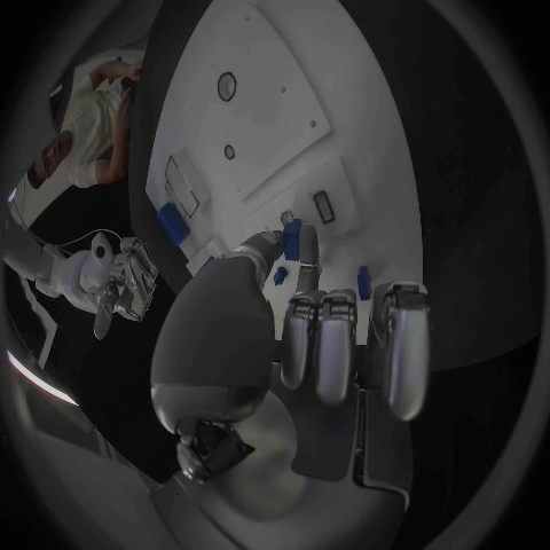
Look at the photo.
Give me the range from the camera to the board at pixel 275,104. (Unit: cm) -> 9.1
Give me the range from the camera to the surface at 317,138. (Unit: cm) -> 9.5
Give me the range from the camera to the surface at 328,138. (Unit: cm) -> 9.8
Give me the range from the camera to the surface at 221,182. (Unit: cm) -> 16.4
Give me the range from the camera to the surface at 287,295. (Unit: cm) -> 22.3
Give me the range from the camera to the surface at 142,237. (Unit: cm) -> 41.3
